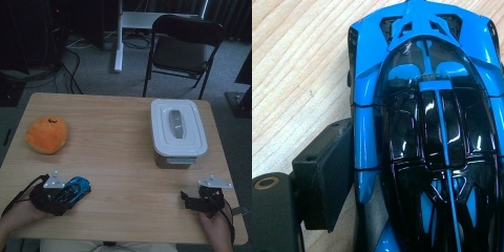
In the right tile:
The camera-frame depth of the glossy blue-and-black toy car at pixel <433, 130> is 0.073 metres.
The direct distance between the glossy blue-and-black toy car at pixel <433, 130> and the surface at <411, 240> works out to 0.035 metres.
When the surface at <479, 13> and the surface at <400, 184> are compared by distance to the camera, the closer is the surface at <400, 184>.
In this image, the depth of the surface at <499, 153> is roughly 0.072 metres.
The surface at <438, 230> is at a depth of 0.067 metres.
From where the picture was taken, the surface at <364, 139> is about 0.080 metres away.
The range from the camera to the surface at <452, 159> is 0.070 metres.
